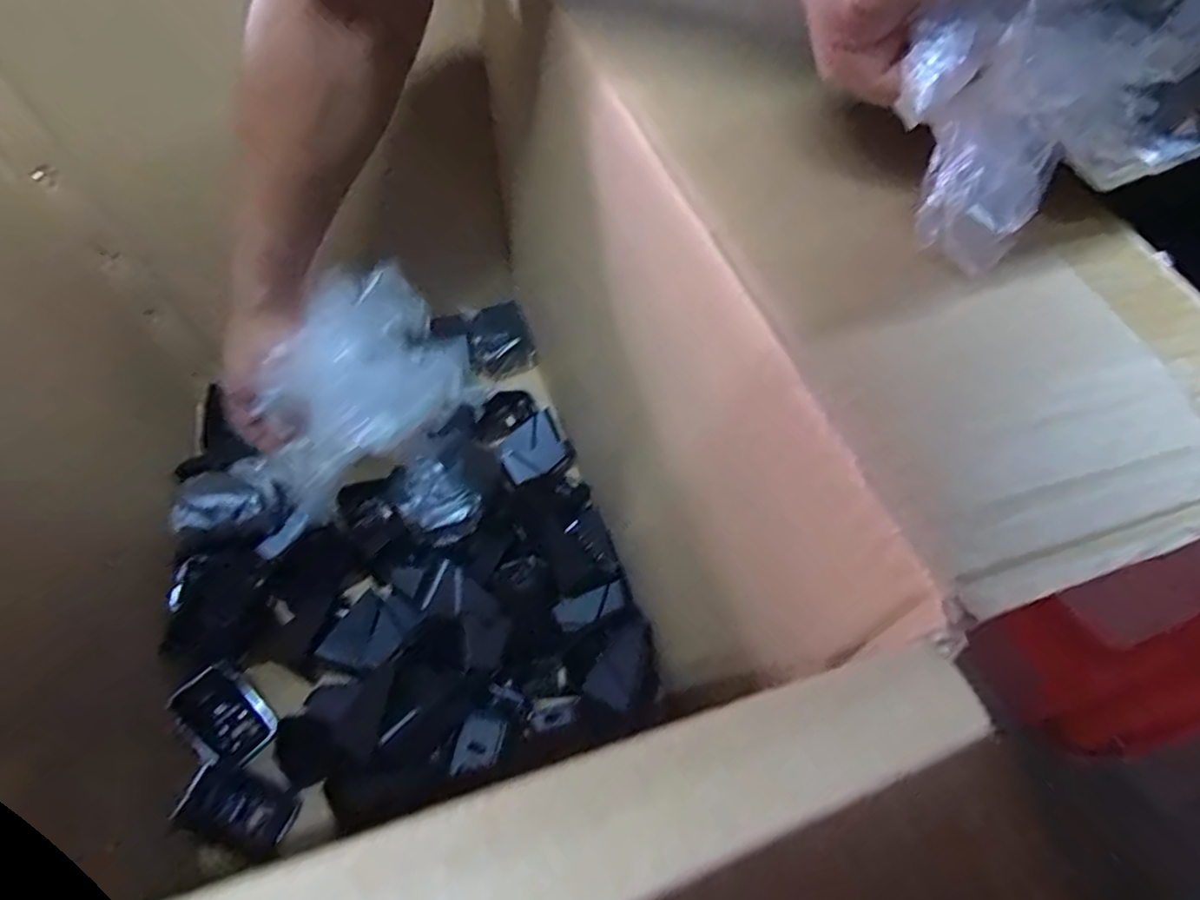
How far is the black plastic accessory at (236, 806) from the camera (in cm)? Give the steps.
Edges: (187, 786), (285, 835)
Real size ≈ 7.8 cm
Size in the image = sqrt((285 - 187)^2 + (835 - 786)^2) = 110 px
Focal length ≈ 640 px
Depth = focal length * real size / size in the image = 640 * 7.8 / 110 = 45.4 cm
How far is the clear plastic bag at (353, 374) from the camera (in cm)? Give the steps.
Edges: (290, 495), (465, 345)
Real size ≈ 19.5 cm
Size in the image = sqrt((465 - 290)^2 + (495 - 345)^2) = 230 px
Depth = focal length * real size / size in the image = 640 * 19.5 / 230 = 54.3 cm
